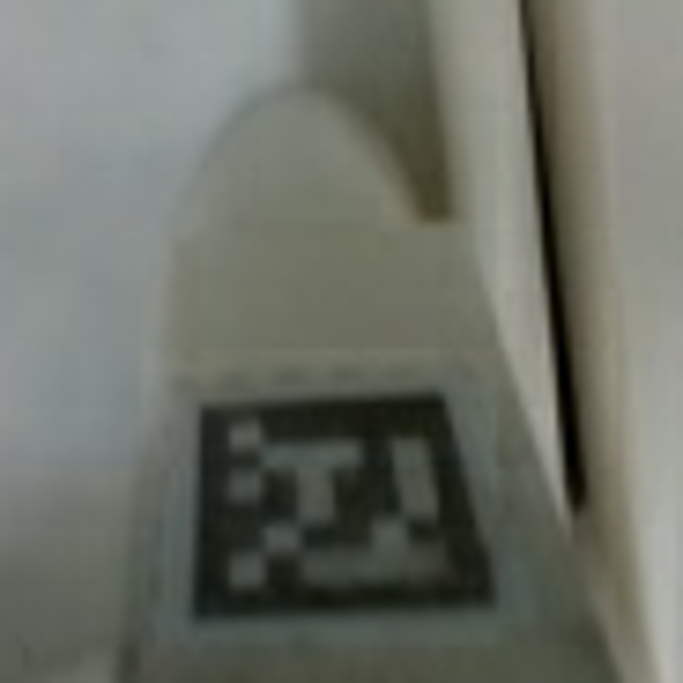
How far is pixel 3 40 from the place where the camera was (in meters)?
0.133

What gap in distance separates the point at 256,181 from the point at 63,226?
25mm

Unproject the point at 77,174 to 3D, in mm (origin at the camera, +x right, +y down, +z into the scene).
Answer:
(-31, -11, 137)

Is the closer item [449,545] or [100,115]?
[449,545]

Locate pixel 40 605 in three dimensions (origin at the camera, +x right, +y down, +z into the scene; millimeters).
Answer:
(-38, 19, 147)

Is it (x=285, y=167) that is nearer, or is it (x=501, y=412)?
(x=501, y=412)

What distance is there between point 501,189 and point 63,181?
0.174 feet

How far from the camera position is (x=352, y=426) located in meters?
0.077

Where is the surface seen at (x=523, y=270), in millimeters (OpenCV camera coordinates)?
(18, -4, 119)

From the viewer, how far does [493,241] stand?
0.387 feet

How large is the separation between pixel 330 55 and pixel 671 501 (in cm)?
4.7

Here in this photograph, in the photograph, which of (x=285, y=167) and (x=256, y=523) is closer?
(x=256, y=523)

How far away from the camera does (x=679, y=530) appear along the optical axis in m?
0.125

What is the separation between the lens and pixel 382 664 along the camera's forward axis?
64mm

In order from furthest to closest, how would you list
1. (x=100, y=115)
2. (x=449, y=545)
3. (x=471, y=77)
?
(x=100, y=115) → (x=471, y=77) → (x=449, y=545)

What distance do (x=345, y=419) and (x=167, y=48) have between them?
66 millimetres

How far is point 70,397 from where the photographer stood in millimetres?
142

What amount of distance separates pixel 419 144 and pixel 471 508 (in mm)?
70

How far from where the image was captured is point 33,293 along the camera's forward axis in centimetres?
13.9

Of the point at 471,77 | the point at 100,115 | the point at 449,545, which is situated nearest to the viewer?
the point at 449,545

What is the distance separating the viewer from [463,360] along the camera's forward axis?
82 millimetres

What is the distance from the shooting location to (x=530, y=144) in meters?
0.120
